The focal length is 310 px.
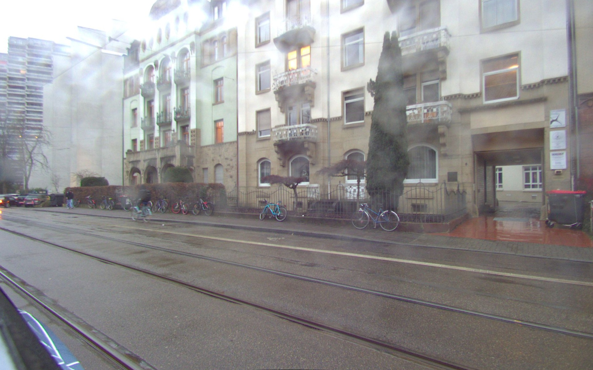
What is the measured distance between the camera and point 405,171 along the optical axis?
11.5m

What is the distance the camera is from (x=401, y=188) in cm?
1158

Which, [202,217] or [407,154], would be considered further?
[202,217]

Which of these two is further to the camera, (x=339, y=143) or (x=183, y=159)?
(x=183, y=159)

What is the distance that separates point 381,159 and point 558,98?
7987 mm

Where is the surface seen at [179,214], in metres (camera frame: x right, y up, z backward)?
(-6.88, -1.79, -18.84)

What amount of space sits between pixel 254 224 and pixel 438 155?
9.70 metres

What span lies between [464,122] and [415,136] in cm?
224

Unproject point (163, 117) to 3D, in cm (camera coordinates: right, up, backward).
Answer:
(-1290, 650, -3090)

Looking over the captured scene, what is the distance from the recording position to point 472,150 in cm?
1451

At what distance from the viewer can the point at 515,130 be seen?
14.0m

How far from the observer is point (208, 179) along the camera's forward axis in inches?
1056

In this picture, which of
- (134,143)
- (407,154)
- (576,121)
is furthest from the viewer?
(134,143)

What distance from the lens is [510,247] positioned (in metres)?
8.07

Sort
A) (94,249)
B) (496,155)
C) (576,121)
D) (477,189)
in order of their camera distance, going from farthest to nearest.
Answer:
(496,155) → (477,189) → (576,121) → (94,249)

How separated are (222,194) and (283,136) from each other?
566cm

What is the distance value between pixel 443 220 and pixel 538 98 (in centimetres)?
694

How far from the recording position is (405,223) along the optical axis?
10569mm

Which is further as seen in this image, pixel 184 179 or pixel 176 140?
pixel 176 140

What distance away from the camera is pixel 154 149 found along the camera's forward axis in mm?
28405

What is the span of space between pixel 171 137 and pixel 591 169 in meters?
29.2

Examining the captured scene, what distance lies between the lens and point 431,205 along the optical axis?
15.4 meters

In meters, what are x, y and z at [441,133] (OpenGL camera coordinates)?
(7.02, 2.33, -14.47)
